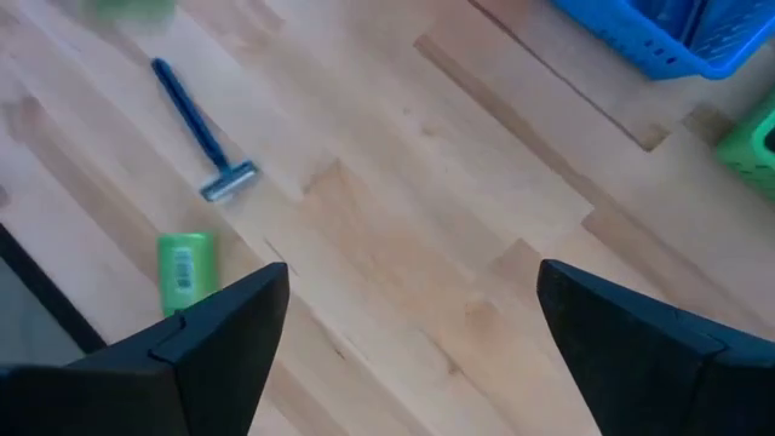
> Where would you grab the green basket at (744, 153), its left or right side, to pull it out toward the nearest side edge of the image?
right
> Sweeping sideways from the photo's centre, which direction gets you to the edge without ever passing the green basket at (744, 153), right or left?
left
